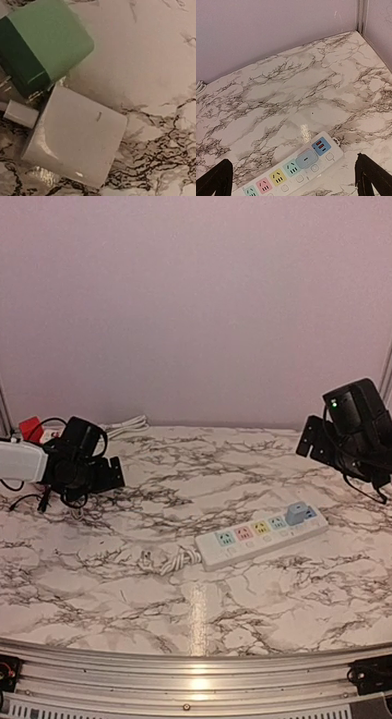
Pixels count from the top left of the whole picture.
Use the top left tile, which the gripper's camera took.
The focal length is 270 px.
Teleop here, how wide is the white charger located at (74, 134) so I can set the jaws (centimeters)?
4.2

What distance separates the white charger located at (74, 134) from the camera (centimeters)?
12.5

